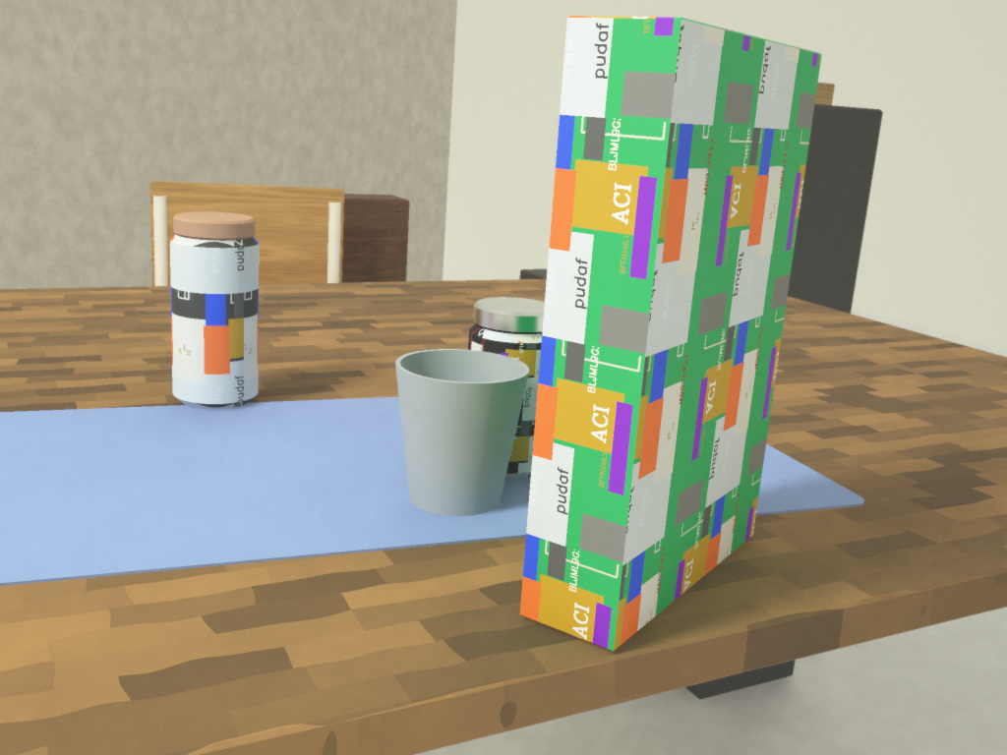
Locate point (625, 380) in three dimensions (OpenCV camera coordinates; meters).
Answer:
(0.056, 0.002, 0.461)

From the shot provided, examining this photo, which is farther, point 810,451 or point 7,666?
point 810,451

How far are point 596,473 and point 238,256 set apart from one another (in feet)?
1.385

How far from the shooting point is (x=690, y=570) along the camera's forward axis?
1.833 feet

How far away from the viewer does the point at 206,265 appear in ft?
2.560

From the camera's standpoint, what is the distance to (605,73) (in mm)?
439

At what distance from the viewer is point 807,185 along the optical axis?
5.591ft

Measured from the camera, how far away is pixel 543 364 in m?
0.485

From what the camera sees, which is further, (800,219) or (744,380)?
(800,219)

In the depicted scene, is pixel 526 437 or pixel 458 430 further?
pixel 526 437

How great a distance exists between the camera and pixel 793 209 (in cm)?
57.8

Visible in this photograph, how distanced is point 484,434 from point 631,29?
0.896 ft

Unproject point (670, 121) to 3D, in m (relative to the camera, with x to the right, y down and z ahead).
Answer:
(0.070, -0.108, 0.427)

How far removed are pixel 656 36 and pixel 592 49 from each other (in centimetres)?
3.1

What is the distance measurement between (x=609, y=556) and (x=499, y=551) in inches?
4.99

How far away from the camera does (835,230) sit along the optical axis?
176.0 centimetres

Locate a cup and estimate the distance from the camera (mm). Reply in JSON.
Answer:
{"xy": [458, 427], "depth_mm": 615}

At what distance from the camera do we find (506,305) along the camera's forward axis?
0.700 m
